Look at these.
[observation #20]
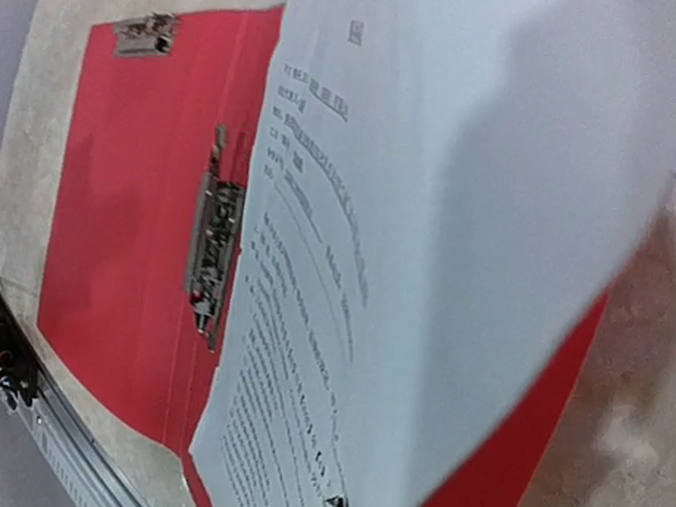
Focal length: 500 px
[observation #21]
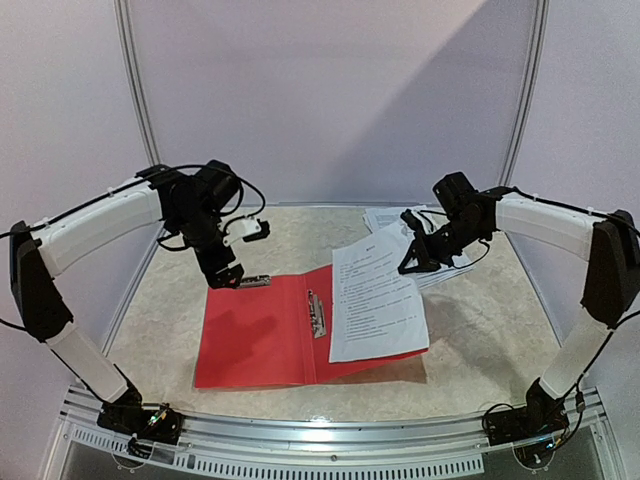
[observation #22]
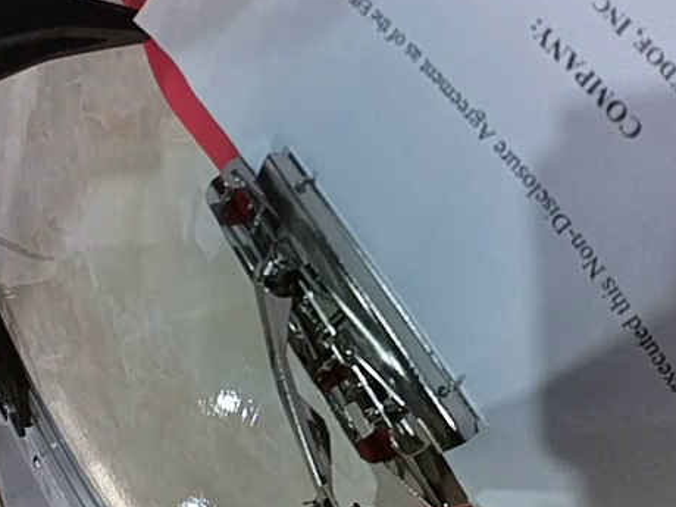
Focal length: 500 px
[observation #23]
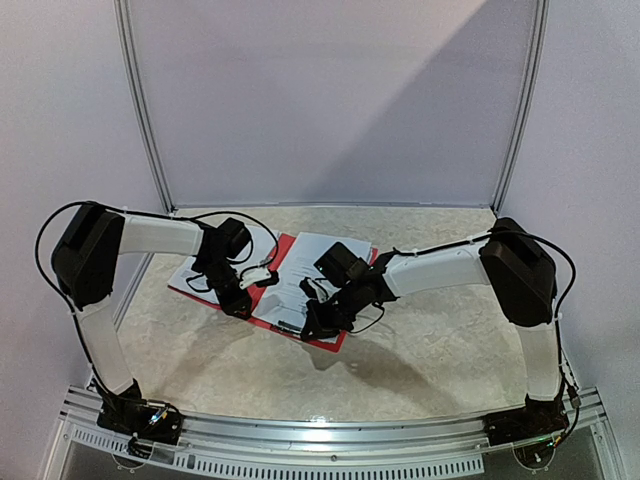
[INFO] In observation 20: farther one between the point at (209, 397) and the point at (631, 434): The point at (209, 397)
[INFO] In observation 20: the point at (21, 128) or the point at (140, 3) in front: The point at (140, 3)
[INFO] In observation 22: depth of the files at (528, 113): 7 cm
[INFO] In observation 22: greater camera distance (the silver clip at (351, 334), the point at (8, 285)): The point at (8, 285)
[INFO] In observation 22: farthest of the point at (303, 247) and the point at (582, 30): The point at (303, 247)
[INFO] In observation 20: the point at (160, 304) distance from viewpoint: 34 cm
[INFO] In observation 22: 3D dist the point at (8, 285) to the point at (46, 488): 17 cm
